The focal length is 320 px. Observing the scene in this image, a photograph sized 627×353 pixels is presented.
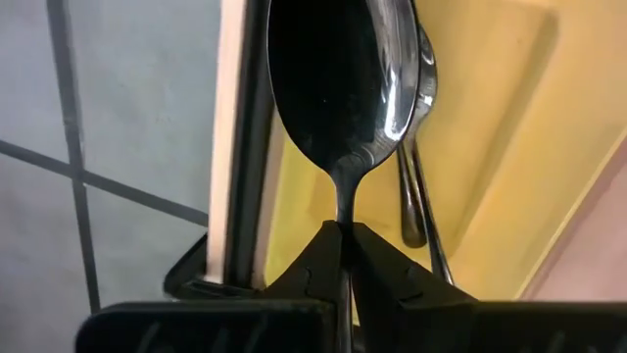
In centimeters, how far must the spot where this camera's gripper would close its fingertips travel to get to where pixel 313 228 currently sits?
12.9

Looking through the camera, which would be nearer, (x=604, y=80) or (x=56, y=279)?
(x=604, y=80)

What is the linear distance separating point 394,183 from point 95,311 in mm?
2278

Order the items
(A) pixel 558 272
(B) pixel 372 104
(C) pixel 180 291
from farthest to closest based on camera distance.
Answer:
(C) pixel 180 291 → (A) pixel 558 272 → (B) pixel 372 104

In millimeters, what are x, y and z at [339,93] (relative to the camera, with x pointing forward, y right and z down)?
(92, 7, -25)

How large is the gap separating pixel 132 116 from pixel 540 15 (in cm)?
136.1

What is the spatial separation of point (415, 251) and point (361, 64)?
0.559 feet

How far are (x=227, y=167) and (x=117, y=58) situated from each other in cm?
120.3

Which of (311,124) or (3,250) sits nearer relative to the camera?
(311,124)

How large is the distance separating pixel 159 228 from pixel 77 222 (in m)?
0.48

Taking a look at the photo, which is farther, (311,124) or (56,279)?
(56,279)

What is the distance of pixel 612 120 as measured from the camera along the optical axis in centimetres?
16.8

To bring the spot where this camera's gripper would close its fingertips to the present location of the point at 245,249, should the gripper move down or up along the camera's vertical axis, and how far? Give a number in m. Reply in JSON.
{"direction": "down", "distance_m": 0.034}

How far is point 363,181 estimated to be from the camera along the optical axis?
0.21 metres

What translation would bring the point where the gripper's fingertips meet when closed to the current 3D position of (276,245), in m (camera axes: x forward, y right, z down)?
(0.084, -0.034, 0.021)

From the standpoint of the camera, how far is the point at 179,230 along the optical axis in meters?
1.42

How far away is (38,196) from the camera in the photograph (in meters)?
1.56

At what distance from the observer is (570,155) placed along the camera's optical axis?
0.18 meters

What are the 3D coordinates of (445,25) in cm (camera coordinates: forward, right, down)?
(16.8, 6.9, -8.2)

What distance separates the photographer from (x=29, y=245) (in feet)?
5.71

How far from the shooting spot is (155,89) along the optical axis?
1.15 meters

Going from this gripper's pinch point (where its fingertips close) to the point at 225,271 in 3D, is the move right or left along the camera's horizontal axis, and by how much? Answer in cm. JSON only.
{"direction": "left", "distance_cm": 8.2}

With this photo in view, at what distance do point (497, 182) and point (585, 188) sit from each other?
48 mm

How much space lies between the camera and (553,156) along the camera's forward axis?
182 mm

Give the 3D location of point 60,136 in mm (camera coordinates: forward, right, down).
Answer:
(1362, -1111, -185)

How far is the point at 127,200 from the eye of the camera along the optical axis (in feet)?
4.65

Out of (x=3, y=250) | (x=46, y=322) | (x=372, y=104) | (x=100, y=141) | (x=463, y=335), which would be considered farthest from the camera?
(x=46, y=322)
